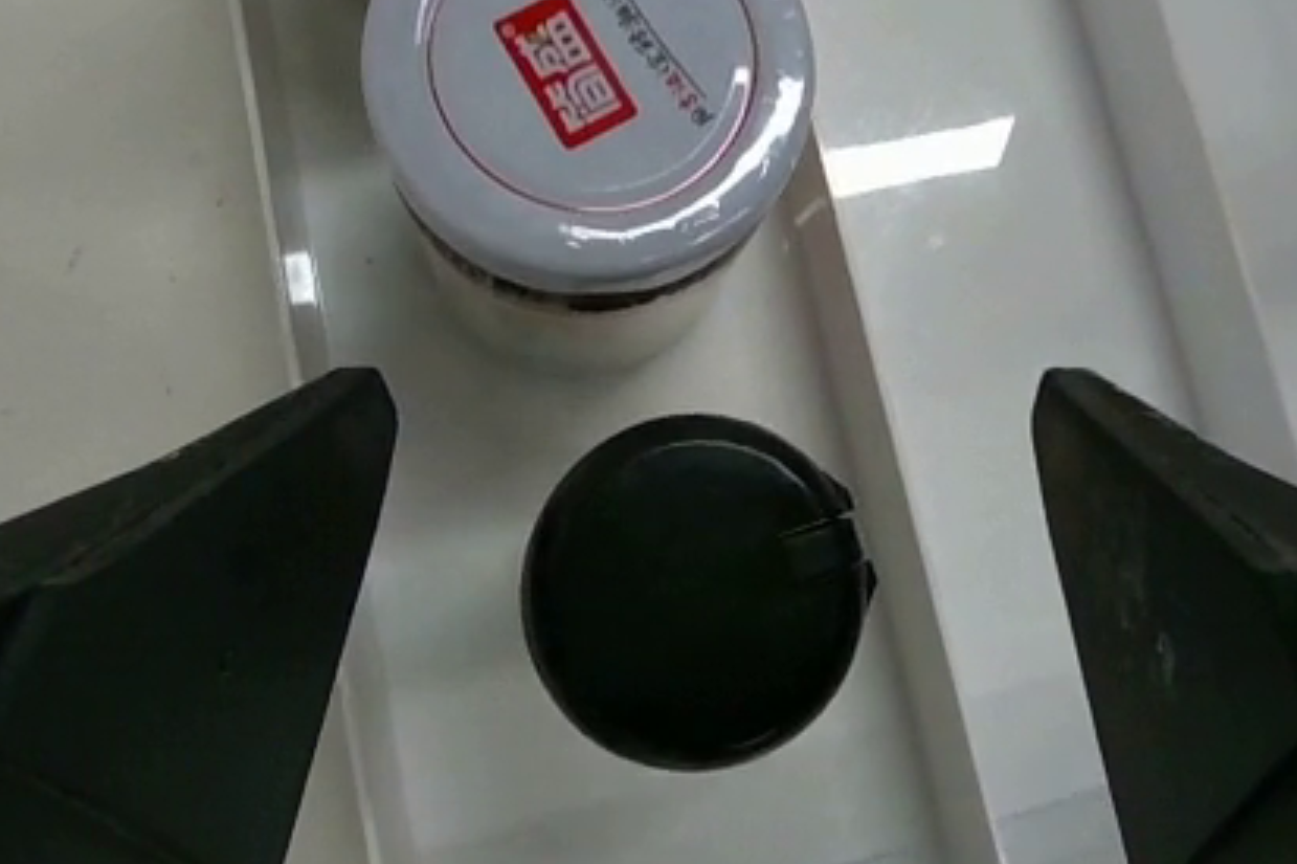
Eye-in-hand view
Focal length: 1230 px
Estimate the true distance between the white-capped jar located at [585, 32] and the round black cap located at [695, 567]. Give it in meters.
Roughly 0.072m
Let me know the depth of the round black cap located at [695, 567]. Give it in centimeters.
Roughly 14.2cm
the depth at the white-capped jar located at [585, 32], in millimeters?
Roughly 166mm
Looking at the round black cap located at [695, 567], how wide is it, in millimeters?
Roughly 40mm
